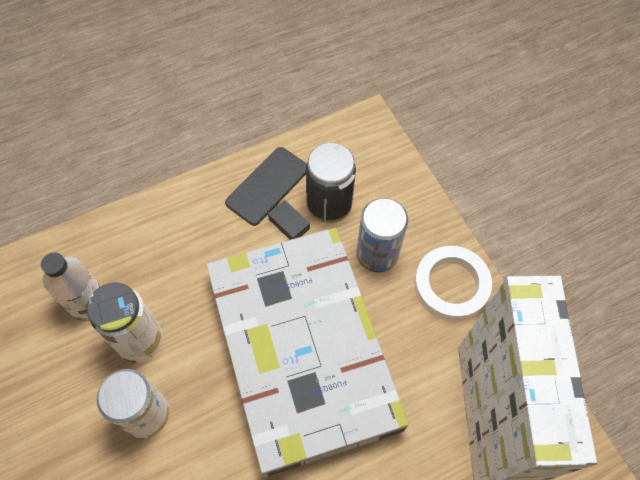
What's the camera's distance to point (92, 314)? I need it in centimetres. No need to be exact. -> around 82 cm
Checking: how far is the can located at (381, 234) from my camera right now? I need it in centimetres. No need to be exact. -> around 90 cm
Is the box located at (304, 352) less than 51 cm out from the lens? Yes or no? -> no
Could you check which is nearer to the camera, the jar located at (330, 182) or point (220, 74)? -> the jar located at (330, 182)
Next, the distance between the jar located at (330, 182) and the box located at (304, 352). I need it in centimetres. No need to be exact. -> around 24 cm
